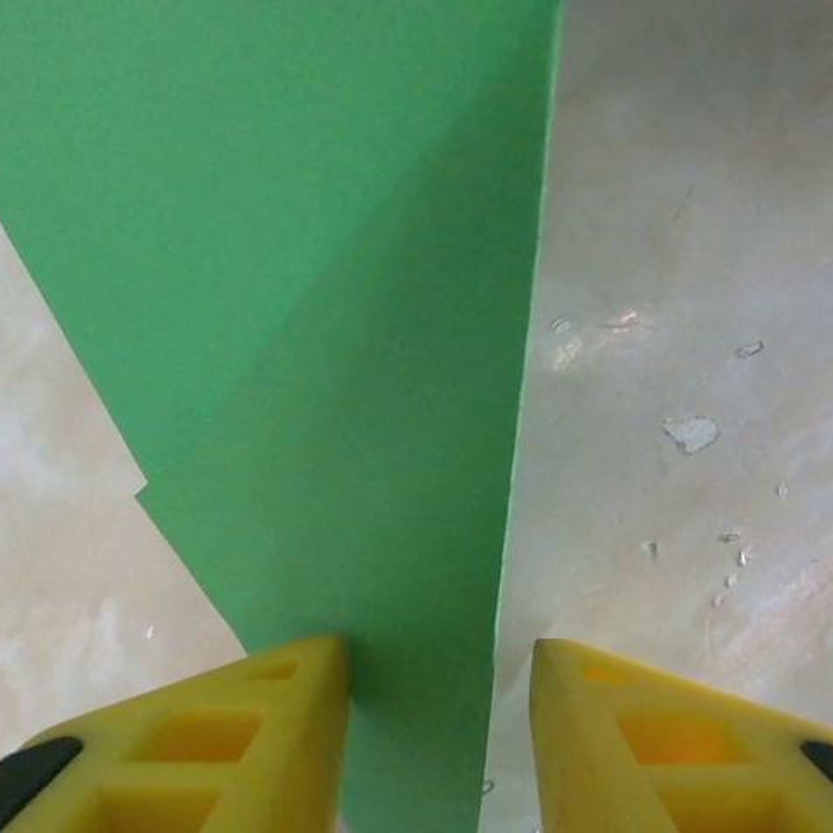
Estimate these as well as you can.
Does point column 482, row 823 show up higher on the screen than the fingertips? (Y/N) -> N
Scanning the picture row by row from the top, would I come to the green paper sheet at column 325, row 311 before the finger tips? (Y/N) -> Y
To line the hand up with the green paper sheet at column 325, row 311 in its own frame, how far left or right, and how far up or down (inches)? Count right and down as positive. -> [-0.7, -1.7]
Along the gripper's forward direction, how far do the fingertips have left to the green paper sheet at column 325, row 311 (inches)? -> 1.1
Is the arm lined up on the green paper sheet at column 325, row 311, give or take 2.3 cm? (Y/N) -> N
